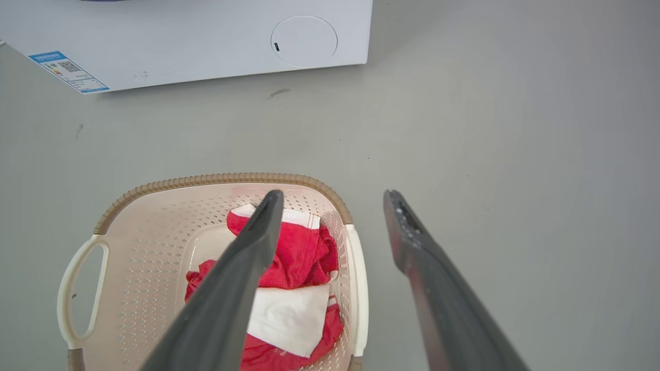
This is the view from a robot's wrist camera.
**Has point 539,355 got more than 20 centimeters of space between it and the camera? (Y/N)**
Y

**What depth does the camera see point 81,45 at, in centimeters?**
~42.4 centimeters

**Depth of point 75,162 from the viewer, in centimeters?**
~53.4 centimeters

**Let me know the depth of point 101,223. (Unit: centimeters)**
~29.4 centimeters

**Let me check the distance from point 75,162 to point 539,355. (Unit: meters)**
~0.899 meters

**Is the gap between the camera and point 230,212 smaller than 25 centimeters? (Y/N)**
N

